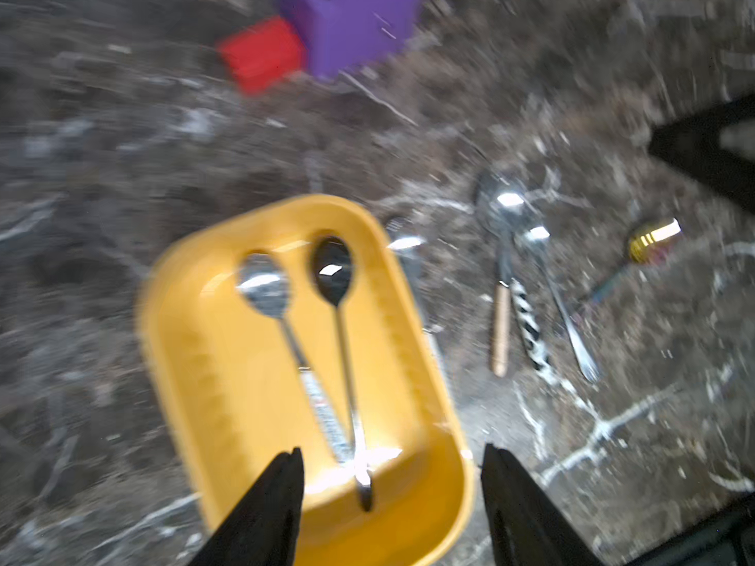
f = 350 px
How far is the black spoon at column 331, row 270 from my fingertips?

Approx. 19.5 centimeters

If I'm looking through this camera, how far away is the silver spoon at column 262, row 283?

Approx. 27.3 centimeters

Which direction and how far sideways to align the fingertips with the silver spoon at column 262, row 283?

Left by 9.9 centimeters

Tell me the gap between the fingertips and the yellow storage box at column 223, row 374.

Approx. 22.3 centimeters

